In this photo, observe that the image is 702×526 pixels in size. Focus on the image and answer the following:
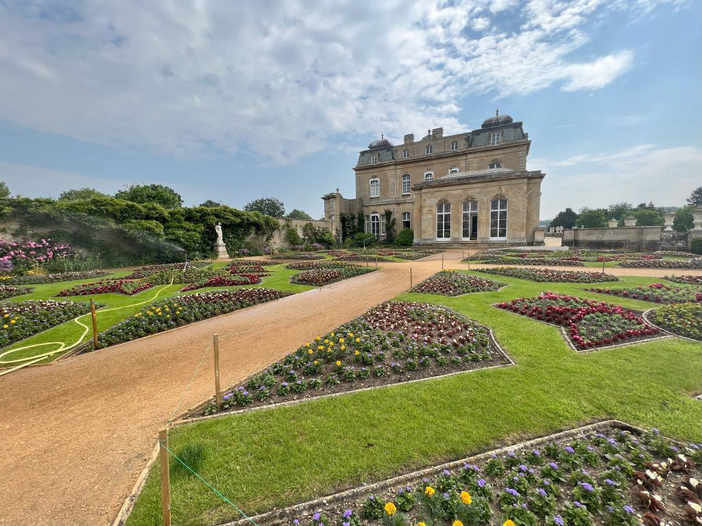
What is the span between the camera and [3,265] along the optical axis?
1427 centimetres

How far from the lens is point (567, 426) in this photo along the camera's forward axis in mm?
3174

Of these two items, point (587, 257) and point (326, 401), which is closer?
point (326, 401)

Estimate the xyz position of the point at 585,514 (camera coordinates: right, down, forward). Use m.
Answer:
(1.75, 1.88, 2.12)

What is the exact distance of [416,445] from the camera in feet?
9.60

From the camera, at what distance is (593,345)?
5.17 metres

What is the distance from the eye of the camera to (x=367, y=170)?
41.7m

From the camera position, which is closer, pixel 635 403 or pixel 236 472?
pixel 236 472

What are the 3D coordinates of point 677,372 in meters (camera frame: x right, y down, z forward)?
(4.81, 1.62, 4.19)

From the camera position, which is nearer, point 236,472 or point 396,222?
point 236,472

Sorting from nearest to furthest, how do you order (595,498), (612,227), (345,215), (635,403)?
1. (595,498)
2. (635,403)
3. (612,227)
4. (345,215)

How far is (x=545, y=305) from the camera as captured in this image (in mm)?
7285

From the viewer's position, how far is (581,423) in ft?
10.6

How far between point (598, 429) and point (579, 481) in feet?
3.35

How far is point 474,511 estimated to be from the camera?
2.17 metres

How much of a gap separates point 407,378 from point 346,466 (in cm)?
186

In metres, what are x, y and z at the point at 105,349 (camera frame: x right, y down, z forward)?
(-4.88, 1.72, 5.65)

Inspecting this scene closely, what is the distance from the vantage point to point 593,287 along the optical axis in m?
9.77

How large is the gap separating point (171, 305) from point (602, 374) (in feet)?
30.5

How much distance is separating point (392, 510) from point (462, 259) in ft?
60.1

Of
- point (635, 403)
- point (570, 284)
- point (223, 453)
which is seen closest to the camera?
point (223, 453)

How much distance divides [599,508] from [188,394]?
4624 millimetres

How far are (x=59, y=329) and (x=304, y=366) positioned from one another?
6.27 metres
